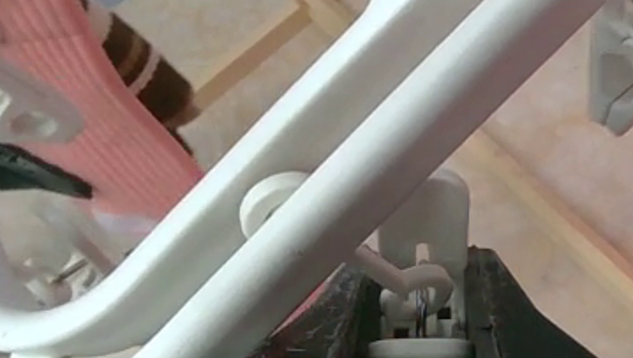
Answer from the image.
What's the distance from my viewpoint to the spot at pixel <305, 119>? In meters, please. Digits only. 0.103
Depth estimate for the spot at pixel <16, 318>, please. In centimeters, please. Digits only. 11.5
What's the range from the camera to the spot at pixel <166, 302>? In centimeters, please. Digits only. 10.9
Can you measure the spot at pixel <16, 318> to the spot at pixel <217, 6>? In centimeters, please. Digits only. 64.0
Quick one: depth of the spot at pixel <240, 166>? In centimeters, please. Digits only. 10.5
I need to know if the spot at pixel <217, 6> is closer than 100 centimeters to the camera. yes
